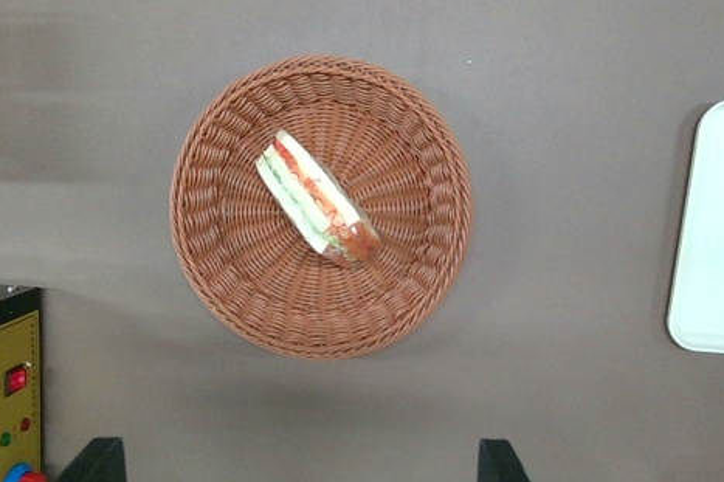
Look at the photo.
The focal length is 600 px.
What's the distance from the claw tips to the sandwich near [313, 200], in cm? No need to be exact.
38 centimeters.
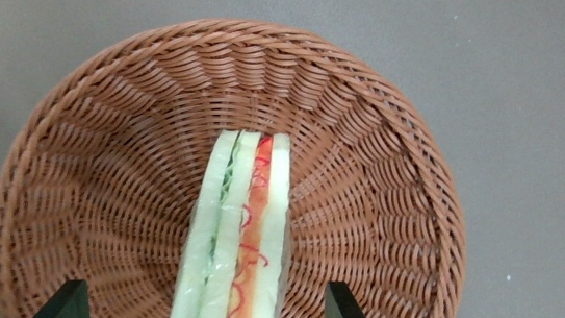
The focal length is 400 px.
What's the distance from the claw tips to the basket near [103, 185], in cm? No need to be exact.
15 centimeters.
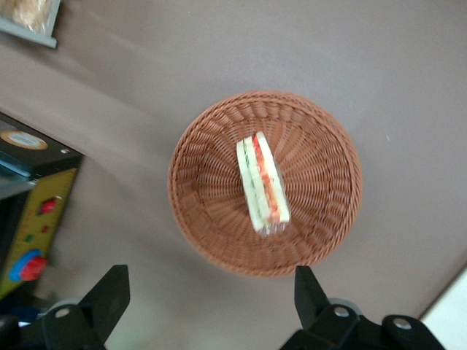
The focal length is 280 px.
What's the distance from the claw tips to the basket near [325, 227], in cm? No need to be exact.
33 centimeters.
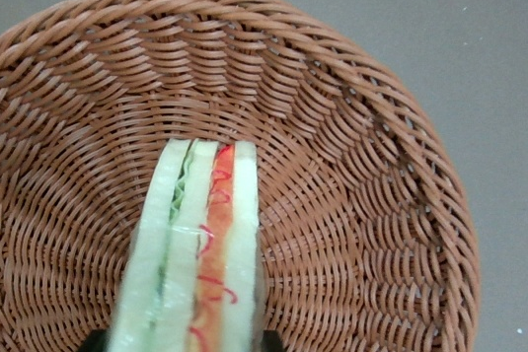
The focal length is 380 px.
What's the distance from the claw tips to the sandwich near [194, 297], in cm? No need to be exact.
3 centimeters.
